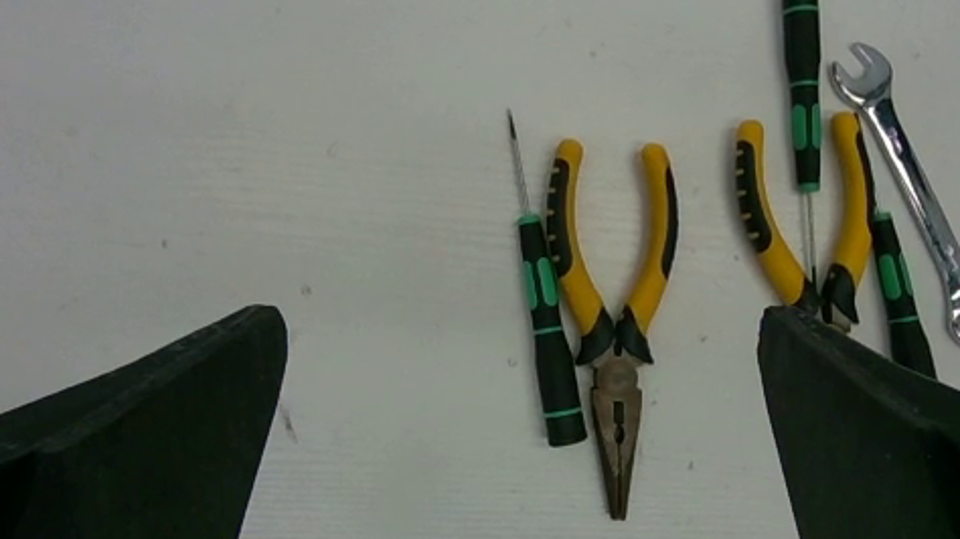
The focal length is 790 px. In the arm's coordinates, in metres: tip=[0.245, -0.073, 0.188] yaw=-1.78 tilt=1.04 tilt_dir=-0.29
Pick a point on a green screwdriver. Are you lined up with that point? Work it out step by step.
Green screwdriver: pixel (545, 337)
Going straight down, the gripper lands at: (475, 341)
Gap right in the image ≈ 0.028 m
Gap up in the image ≈ 0.001 m
Image right, in the arm's axes = (cos(yaw), sin(yaw)) = (cos(-1.78), sin(-1.78)) = (-0.208, -0.978)
Image up, in the arm's axes = (-sin(yaw), cos(yaw)) = (0.978, -0.208)
Move = gap right · image right + gap up · image up = 0.028 · (-0.208, -0.978) + 0.001 · (0.978, -0.208) = (-0.005, -0.028) m
Goal = tip + move = (0.245, -0.073) + (-0.005, -0.028) = (0.240, -0.101) m
Length of the move = √((-0.005)² + (-0.028)²) = 0.028 m
Lined up (within 0.02 m)? 0.028 ≥ 0.02, so no
